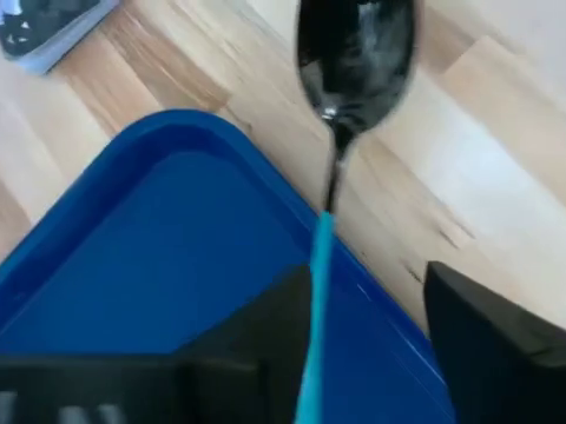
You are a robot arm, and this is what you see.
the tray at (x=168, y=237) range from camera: 25.1 centimeters
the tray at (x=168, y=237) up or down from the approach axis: down
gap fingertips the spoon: 8.2 centimeters
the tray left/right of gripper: left
